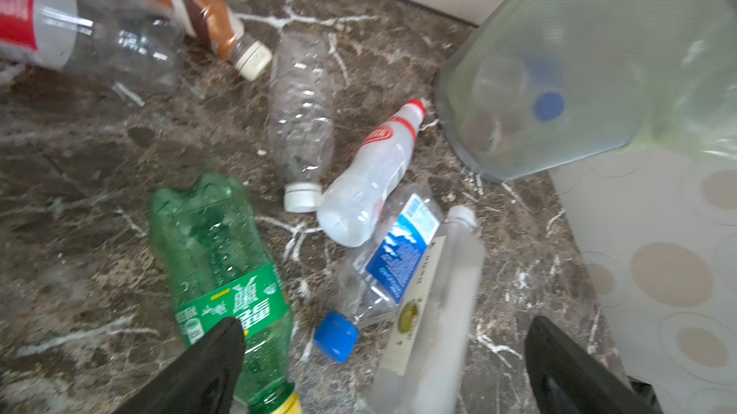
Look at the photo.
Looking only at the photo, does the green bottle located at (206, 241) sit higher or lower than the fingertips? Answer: In the photo, the green bottle located at (206, 241) appears higher than the fingertips.
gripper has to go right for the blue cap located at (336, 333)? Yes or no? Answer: No
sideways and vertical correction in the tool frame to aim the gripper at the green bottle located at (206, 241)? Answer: The in-plane displacement from the gripper axis to the green bottle located at (206, 241) amounts to 10.7 centimetres left and 2.7 centimetres down.
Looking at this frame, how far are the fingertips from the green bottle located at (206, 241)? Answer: Around 13.6 centimetres to the green bottle located at (206, 241).
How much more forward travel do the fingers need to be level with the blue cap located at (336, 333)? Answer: The blue cap located at (336, 333): 7.8 centimetres.
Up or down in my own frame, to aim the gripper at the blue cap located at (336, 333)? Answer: In the end effector's frame, pointing straight at the blue cap located at (336, 333) requires the gripper to move down.
